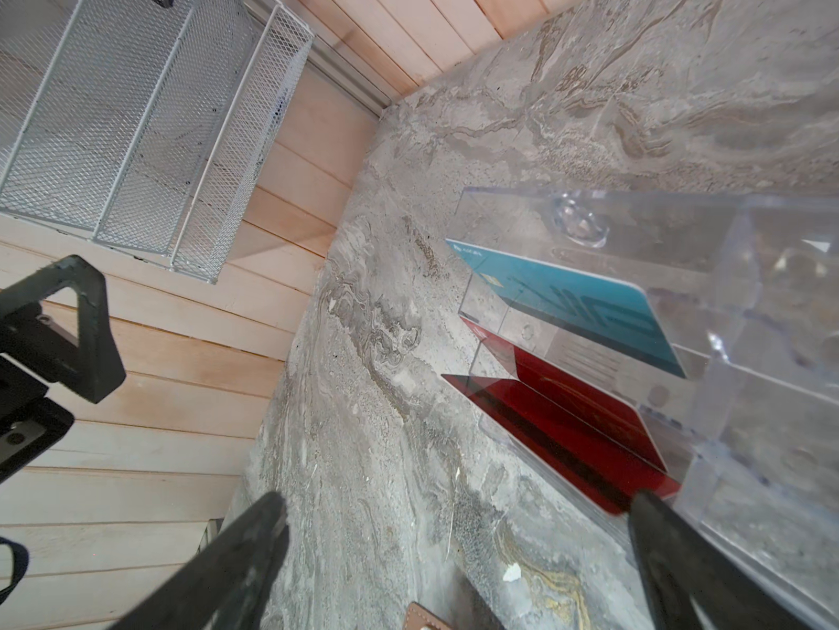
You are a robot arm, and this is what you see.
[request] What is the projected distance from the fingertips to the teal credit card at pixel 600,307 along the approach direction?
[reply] 3.2 centimetres
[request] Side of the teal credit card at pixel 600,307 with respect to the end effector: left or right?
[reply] Right
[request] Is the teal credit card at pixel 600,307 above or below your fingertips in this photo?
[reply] Above
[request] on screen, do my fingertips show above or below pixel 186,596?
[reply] Above
